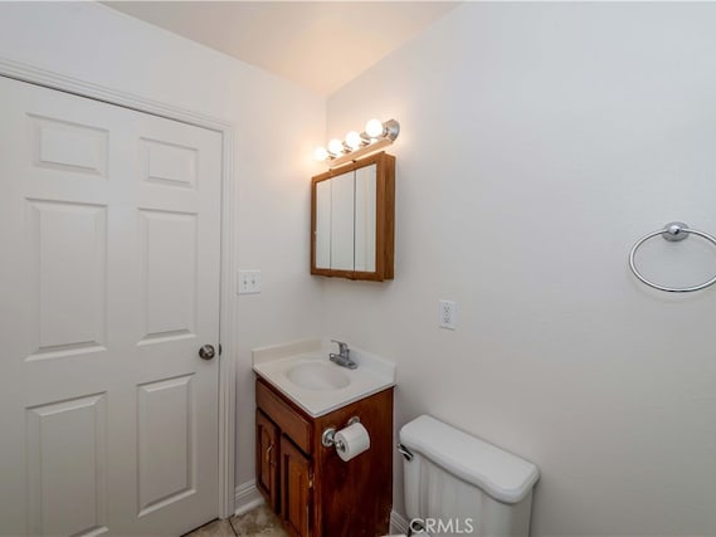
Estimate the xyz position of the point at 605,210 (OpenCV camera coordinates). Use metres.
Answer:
(0.69, -0.16, 0.91)

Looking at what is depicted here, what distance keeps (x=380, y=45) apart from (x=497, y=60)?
57 centimetres

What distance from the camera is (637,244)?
836 millimetres

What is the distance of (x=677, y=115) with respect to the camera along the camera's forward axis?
0.81 meters

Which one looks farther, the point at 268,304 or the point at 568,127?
the point at 268,304

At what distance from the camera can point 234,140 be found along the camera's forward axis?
4.96ft

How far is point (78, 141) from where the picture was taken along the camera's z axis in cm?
112

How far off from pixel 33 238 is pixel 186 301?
1.88 feet

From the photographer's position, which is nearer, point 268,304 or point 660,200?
point 660,200

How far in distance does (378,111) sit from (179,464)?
6.36 ft

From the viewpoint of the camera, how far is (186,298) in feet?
4.58

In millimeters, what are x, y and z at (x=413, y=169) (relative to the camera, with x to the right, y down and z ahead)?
(240, -440, 1391)

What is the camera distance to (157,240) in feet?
4.28

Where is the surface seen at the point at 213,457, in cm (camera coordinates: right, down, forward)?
(-72, 93, 150)

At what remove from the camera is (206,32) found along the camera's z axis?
133 cm

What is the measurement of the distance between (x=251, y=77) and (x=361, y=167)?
2.50ft

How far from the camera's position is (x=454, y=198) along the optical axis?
4.11 feet

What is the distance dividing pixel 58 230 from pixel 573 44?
1840mm

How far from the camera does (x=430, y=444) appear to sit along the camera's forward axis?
1.13 metres

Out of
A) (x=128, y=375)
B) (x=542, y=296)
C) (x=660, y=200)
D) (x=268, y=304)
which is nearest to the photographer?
(x=660, y=200)

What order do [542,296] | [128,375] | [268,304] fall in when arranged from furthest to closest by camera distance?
[268,304]
[128,375]
[542,296]

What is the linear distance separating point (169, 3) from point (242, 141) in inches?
22.2

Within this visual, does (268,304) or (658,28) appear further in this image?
(268,304)
